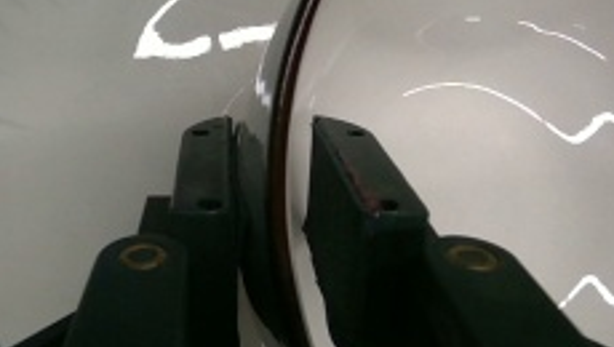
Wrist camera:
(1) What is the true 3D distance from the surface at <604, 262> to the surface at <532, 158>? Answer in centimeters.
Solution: ~3.9 centimeters.
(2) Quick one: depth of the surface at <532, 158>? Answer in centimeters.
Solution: ~19.4 centimeters.
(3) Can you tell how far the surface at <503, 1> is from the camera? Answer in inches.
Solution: ~6.8 inches.
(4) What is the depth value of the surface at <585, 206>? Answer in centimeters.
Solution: ~19.8 centimeters.
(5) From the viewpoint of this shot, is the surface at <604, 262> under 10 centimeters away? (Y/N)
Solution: N.
